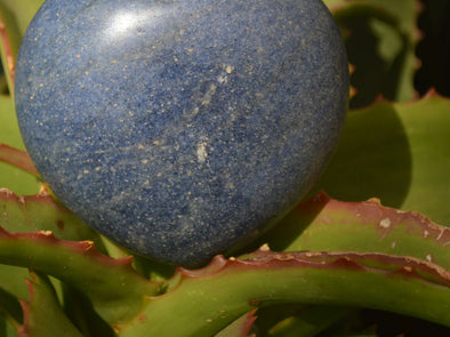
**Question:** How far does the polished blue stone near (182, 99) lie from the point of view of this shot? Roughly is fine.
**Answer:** 304 millimetres

